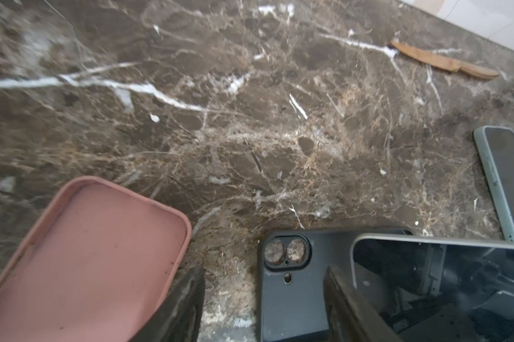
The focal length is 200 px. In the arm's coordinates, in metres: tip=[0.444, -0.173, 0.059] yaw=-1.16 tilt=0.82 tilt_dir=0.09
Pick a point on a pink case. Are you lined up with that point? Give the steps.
Pink case: pixel (88, 258)
Spot straight below the gripper: (238, 264)
Gap right in the picture ≈ -0.085 m
Gap up in the picture ≈ 0.007 m
Picture right, in the arm's axes = (cos(yaw), sin(yaw)) = (cos(-1.16), sin(-1.16)) = (0.399, -0.917)
Picture up, in the arm's axes = (-sin(yaw), cos(yaw)) = (0.917, 0.399)
Move = gap right * picture right + gap up * picture up = -0.085 * (0.399, -0.917) + 0.007 * (0.917, 0.399) = (-0.027, 0.081) m
Target = tip + move = (0.444, -0.173) + (-0.027, 0.081) = (0.417, -0.092) m
Distance to move = sqrt((-0.027)^2 + 0.081^2) = 0.085 m
Lined up (within 0.02 m)? 0.085 >= 0.02, so no
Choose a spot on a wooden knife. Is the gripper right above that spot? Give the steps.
Wooden knife: pixel (440, 61)
Spot straight below the gripper: (238, 264)
Gap right in the picture ≈ 0.266 m
Gap up in the picture ≈ 0.225 m
Picture right, in the arm's axes = (cos(yaw), sin(yaw)) = (cos(-1.16), sin(-1.16)) = (0.399, -0.917)
Picture up, in the arm's axes = (-sin(yaw), cos(yaw)) = (0.917, 0.399)
Move = gap right * picture right + gap up * picture up = 0.266 * (0.399, -0.917) + 0.225 * (0.917, 0.399) = (0.312, -0.154) m
Target = tip + move = (0.444, -0.173) + (0.312, -0.154) = (0.756, -0.327) m
Distance to move = sqrt(0.312^2 + (-0.154)^2) = 0.348 m
Lined up (within 0.02 m)? 0.348 >= 0.02, so no
